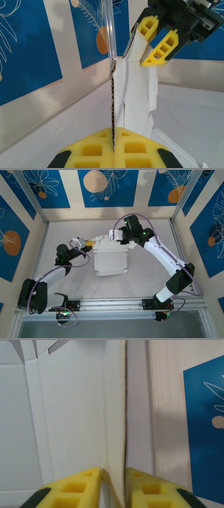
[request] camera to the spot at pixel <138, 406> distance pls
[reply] 0.512 m or so.
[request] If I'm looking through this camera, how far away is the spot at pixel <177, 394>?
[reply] That's 0.488 m.
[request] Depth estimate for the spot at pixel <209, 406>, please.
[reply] Around 0.410 m.
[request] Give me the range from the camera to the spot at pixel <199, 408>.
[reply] Around 0.431 m.
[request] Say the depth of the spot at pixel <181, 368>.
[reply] Roughly 0.482 m.
